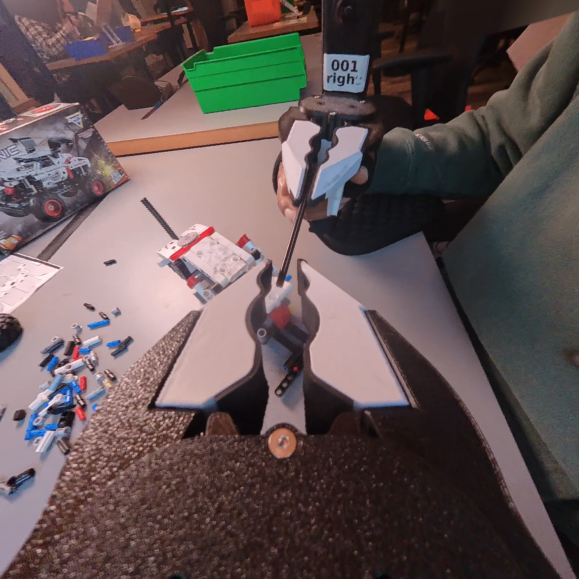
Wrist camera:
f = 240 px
**Question:** Relative to the camera, is the spot at (275, 43) farther off than the spot at (58, 333)?
**Answer:** yep

**Question:** I want the one farther from the camera, the spot at (26, 190) or the spot at (84, 43). Answer in a sentence.
**Answer:** Comparing the spot at (84, 43) and the spot at (26, 190), the more distant object is the spot at (84, 43).

**Question:** Range to the spot at (37, 392)? Measure in m. Answer in a sentence.
**Answer:** The spot at (37, 392) appears at a camera distance of 0.256 meters.

**Question:** Does the spot at (5, 472) fall at a range of less than 0.11 meters from the camera?
**Answer:** nope

**Question:** what depth is the spot at (80, 78) at
Measure in m. Answer in a sentence.
**Answer:** The camera sees the spot at (80, 78) at a depth of 2.445 meters.

